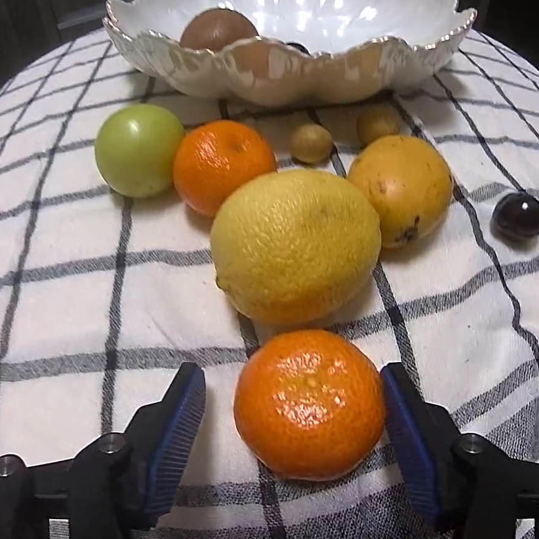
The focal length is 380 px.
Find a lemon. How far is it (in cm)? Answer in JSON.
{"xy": [294, 239], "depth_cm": 11.2}
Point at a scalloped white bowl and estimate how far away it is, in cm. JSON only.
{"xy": [338, 4], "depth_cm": 32.2}
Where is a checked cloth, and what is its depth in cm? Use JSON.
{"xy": [41, 306], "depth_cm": 15.2}
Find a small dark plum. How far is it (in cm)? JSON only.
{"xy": [518, 217], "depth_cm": 16.4}
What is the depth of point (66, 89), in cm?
27.3
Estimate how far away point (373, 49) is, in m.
0.163
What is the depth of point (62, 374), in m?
0.133
